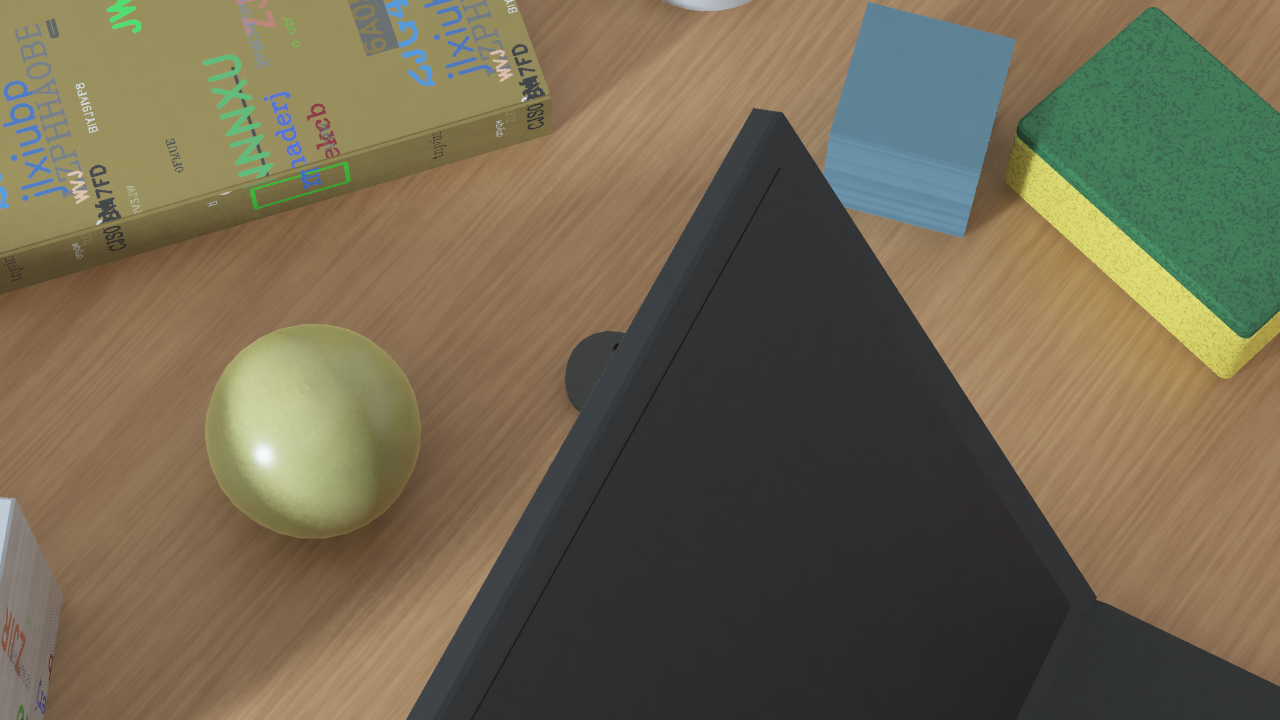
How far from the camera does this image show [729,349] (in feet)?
2.13

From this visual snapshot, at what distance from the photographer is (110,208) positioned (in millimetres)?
828

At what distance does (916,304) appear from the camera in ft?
2.77

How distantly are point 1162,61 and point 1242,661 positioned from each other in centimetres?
16.8

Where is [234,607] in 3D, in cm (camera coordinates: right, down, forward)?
(-10.9, 6.6, 80.7)

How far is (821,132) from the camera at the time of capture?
86.7 cm

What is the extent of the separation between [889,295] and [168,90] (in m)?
0.25

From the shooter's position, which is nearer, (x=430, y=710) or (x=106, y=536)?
(x=430, y=710)

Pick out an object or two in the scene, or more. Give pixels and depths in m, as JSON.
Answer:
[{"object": "ball", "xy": [313, 431], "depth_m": 0.769}, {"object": "block", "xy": [916, 118], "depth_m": 0.821}]

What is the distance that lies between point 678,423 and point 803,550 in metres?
0.06

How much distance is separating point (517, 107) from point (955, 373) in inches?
5.63

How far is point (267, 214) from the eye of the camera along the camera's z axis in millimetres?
852

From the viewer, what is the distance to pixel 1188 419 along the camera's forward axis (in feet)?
2.73

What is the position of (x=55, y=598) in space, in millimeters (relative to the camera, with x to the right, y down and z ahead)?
(-154, 63, 796)

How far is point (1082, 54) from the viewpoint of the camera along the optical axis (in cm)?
87.8

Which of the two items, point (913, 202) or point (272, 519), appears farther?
point (913, 202)

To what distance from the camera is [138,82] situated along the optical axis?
2.770 feet

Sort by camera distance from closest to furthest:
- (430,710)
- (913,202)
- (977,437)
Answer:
(430,710)
(977,437)
(913,202)
